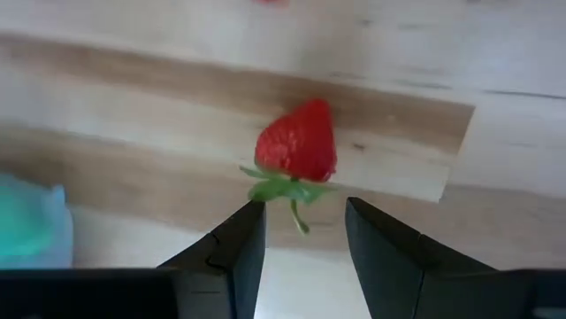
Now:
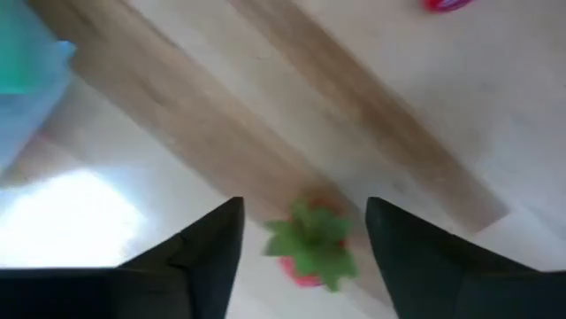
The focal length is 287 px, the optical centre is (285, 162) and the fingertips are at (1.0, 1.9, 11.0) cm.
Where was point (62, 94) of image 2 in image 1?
[73, 226]
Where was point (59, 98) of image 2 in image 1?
[75, 232]
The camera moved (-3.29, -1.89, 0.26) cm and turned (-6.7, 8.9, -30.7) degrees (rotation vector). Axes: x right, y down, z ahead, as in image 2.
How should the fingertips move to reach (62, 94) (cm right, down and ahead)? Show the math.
Match in image 1: (73, 226)
Lens distortion: small
With the camera's turn undone = (73, 226) rotated by (6.7, -8.9, 30.7) degrees = (1, 53)
Disparity in x = 1 - 62 = -61 px
Pixels from centre = 1 - 285 = -284 px
Depth = (focal length * move right - pixels from centre * move ahead) / disparity = (287 * (-3.29) - (-284) * 0.26) / (-61) = (-944.23 - (-73.84)) / (-61) = -870.39 / (-61) = 14.3 cm
Right of the camera ≈ -11.3 cm
Down from the camera ≈ -3.4 cm
From the fingertips = (right, down, depth) - fingertips = (-11.3, -3.4, 14.3) - (1.0, 1.9, 11.0) = (-12.3, -5.3, 3.3) cm
If I closed now, would that point be between the fingertips? no
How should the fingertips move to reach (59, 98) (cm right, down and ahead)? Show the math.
Match in image 1: (75, 232)
Lens distortion: small
With the camera's turn undone = (75, 232) rotated by (6.7, -8.9, 30.7) degrees = (0, 60)
Disparity in x = 0 - 59 = -59 px
Pixels from centre = 0 - 285 = -285 px
Depth = (focal length * move right - pixels from centre * move ahead) / disparity = (287 * (-3.29) - (-285) * 0.26) / (-59) = (-944.23 - (-74.1)) / (-59) = -870.13 / (-59) = 14.7 cm
Right of the camera = (x - centre x) * depth / focal length = (59 - 285) * 14.7 / 287 = -11.6 cm
Down from the camera = (y - centre y) * depth / focal length = (98 - 162) * 14.7 / 287 = -3.3 cm
From the fingertips = (right, down, depth) - fingertips = (-11.6, -3.3, 14.7) - (1.0, 1.9, 11.0) = (-12.6, -5.2, 3.7) cm
If I closed now, would that point be between the fingertips? no
